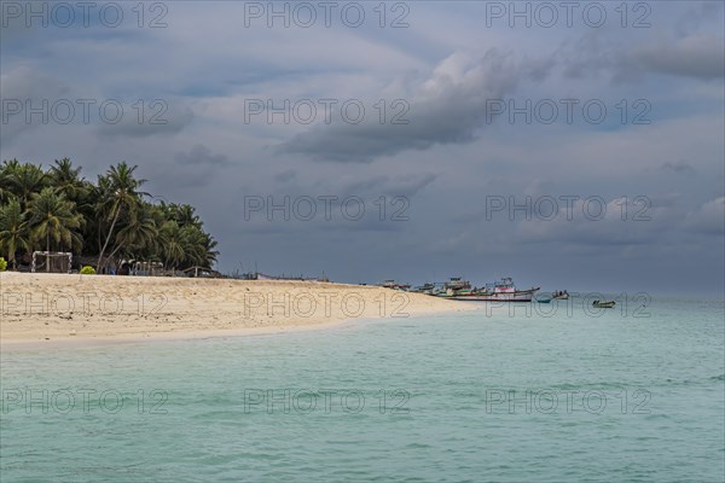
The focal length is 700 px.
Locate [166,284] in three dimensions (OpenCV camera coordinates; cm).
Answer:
(-1664, 363, 5962)

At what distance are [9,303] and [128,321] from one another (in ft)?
22.7

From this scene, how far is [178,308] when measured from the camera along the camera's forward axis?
48969mm

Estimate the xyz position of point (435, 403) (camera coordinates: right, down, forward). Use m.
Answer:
(2.17, 4.81, 20.84)

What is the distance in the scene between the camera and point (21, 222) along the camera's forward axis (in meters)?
75.9

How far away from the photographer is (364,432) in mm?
16594

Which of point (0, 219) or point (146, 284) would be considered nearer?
point (146, 284)

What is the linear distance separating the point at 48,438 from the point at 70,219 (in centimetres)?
6663

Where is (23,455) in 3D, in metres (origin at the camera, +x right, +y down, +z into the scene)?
(-6.53, 4.13, 13.55)

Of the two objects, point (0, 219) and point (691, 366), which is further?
point (0, 219)

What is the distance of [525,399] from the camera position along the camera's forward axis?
22359 millimetres

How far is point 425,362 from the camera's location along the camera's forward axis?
3203cm

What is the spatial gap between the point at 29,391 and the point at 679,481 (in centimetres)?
1702

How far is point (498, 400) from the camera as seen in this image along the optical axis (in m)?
21.8

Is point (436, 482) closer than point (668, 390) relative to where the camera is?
Yes

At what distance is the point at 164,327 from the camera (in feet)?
130

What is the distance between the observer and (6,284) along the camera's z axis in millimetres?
44844

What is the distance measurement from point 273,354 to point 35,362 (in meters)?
10.3

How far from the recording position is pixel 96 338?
3297 cm

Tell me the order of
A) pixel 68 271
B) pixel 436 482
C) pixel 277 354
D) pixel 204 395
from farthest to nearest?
pixel 68 271, pixel 277 354, pixel 204 395, pixel 436 482

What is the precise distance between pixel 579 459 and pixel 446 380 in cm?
1114

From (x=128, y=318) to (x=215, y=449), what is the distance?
28308 mm

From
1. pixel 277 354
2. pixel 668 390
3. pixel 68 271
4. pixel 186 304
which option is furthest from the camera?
pixel 68 271
